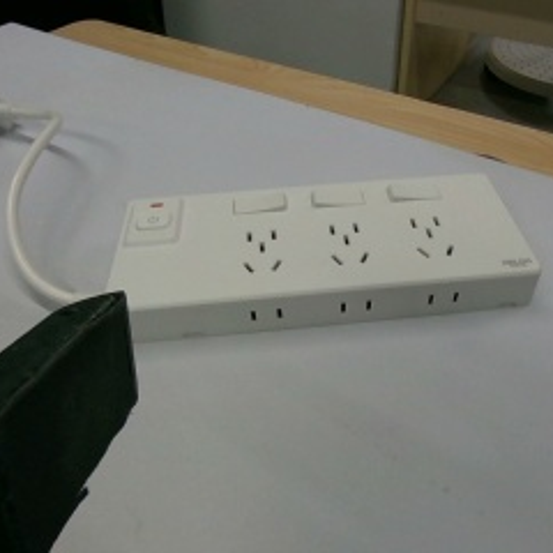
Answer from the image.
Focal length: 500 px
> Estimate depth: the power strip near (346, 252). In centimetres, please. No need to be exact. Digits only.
25
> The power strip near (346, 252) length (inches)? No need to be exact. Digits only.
8
